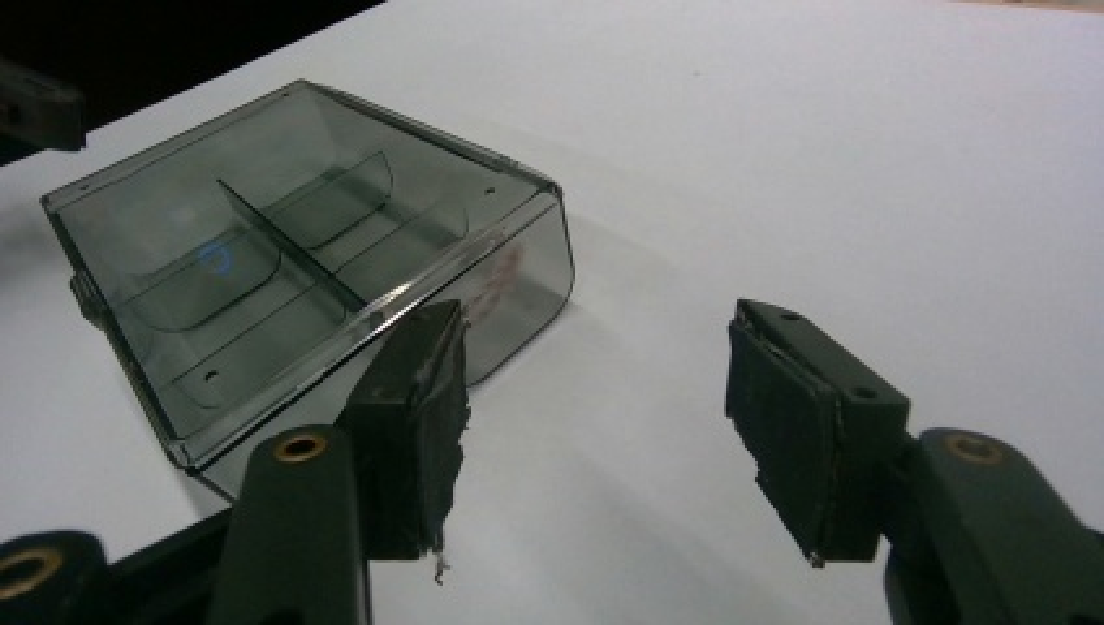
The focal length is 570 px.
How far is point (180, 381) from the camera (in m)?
0.212
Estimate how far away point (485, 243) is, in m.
0.162
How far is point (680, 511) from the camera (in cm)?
14.7
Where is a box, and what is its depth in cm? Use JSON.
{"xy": [316, 214], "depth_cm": 27.3}
